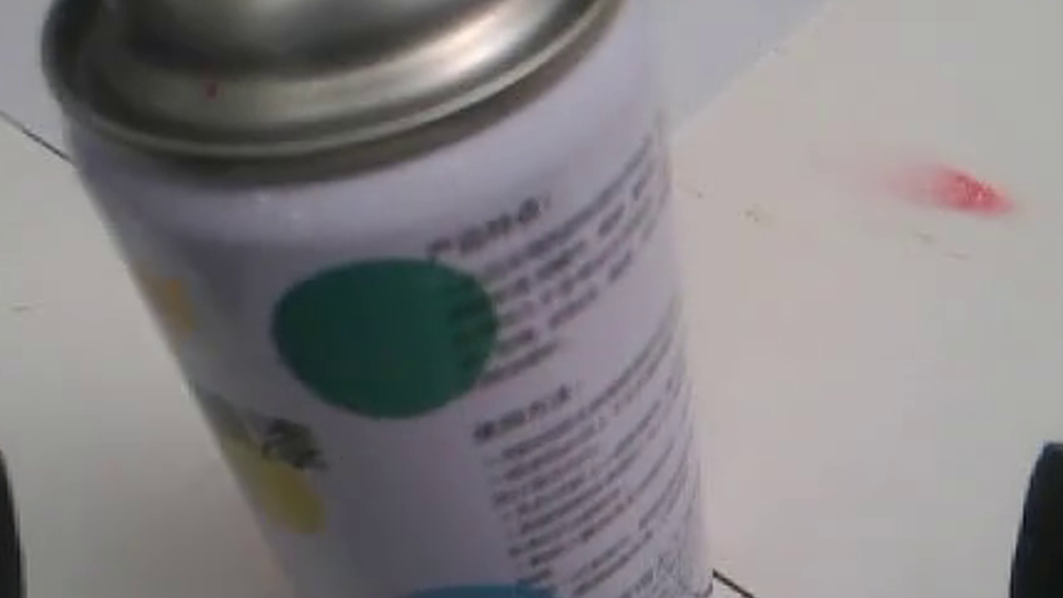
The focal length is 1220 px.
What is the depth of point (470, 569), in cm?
13.7
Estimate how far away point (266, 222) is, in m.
0.103
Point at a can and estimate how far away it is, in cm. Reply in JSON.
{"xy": [353, 78], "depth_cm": 10.1}
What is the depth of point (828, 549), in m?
0.217
